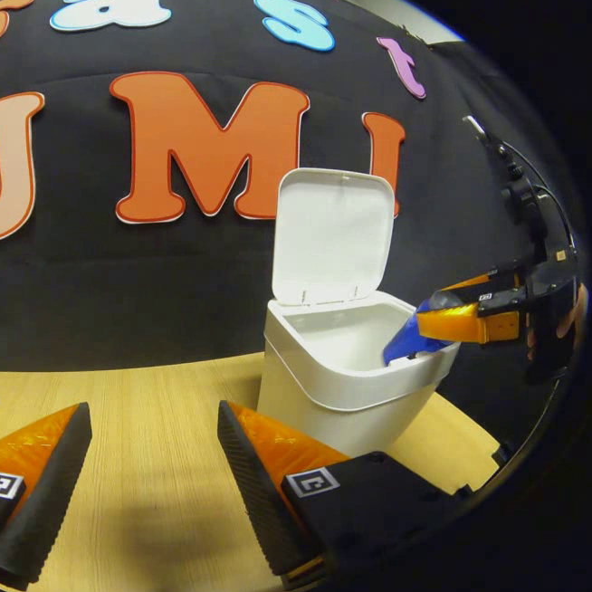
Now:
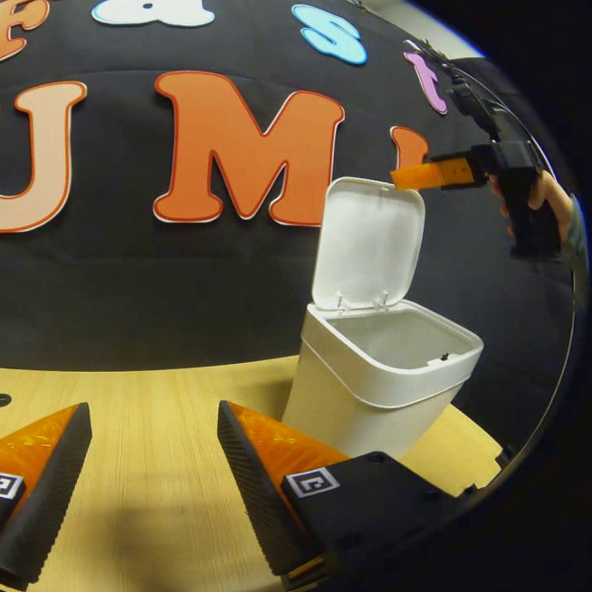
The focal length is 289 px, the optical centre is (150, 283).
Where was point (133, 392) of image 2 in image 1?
[112, 390]
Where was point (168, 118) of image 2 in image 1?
[125, 120]
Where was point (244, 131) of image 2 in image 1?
[203, 128]
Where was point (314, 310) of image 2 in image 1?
[276, 306]
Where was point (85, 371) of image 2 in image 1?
[68, 372]
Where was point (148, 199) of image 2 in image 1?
[111, 202]
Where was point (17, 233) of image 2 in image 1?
out of view
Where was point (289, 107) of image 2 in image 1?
[249, 100]
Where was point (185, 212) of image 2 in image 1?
[147, 212]
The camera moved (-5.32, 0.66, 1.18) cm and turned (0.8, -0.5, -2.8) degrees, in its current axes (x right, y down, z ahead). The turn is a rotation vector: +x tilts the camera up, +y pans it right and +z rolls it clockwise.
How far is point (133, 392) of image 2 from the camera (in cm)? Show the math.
In image 1: (112, 390)
Lens distortion: too large to triangulate
Depth ≈ 57.2 cm
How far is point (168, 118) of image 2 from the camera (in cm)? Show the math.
In image 1: (125, 120)
Lens distortion: too large to triangulate
Depth ≈ 40.5 cm
